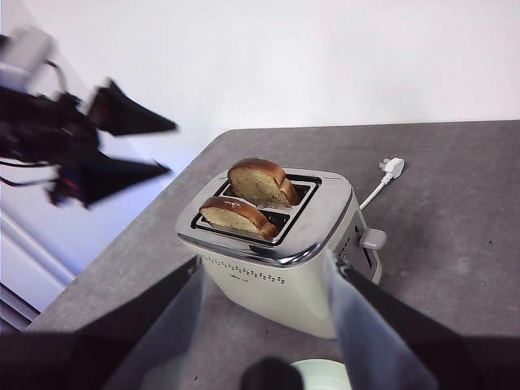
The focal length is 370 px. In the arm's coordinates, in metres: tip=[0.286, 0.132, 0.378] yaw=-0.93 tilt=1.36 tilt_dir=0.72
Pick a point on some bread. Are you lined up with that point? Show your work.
Bread: pixel (258, 180)
Going straight down, the gripper lands: below the image
Offset right in the image ≈ -0.066 m
Offset up in the image ≈ 0.326 m
Image right, in the arm's axes = (cos(yaw), sin(yaw)) = (cos(-0.93), sin(-0.93)) = (0.598, -0.802)
Image up, in the arm's axes = (-sin(yaw), cos(yaw)) = (0.802, 0.598)
Move = offset right × image right + offset up × image up = -0.066 × (0.598, -0.802) + 0.326 × (0.802, 0.598) = (0.222, 0.248) m
Target = tip + move = (0.286, 0.132) + (0.222, 0.248) = (0.508, 0.380) m
Length of the move = √(0.222² + 0.248²) = 0.333 m
Lined up (within 0.02 m)? 0.333 ≥ 0.02, so no
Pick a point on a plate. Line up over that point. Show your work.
Plate: pixel (322, 374)
Going straight down, the gripper lands: below the image
Offset right in the image ≈ -0.050 m
Offset up in the image ≈ 0.154 m
Image right, in the arm's axes = (cos(yaw), sin(yaw)) = (cos(-0.93), sin(-0.93)) = (0.598, -0.802)
Image up, in the arm's axes = (-sin(yaw), cos(yaw)) = (0.802, 0.598)
Move = offset right × image right + offset up × image up = -0.050 × (0.598, -0.802) + 0.154 × (0.802, 0.598) = (0.094, 0.132) m
Target = tip + move = (0.286, 0.132) + (0.094, 0.132) = (0.380, 0.264) m
Length of the move = √(0.094² + 0.132²) = 0.162 m
Lined up already (within 0.02 m)? 0.162 ≥ 0.02, so no
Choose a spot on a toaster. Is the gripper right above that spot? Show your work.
Toaster: pixel (273, 276)
Going straight down, the gripper lands: below the image
Offset right in the image ≈ -0.068 m
Offset up in the image ≈ 0.204 m
Image right, in the arm's axes = (cos(yaw), sin(yaw)) = (cos(-0.93), sin(-0.93)) = (0.598, -0.802)
Image up, in the arm's axes = (-sin(yaw), cos(yaw)) = (0.802, 0.598)
Move = offset right × image right + offset up × image up = -0.068 × (0.598, -0.802) + 0.204 × (0.802, 0.598) = (0.123, 0.177) m
Target = tip + move = (0.286, 0.132) + (0.123, 0.177) = (0.409, 0.309) m
Length of the move = √(0.123² + 0.177²) = 0.216 m
Lined up (within 0.02 m)? 0.216 ≥ 0.02, so no
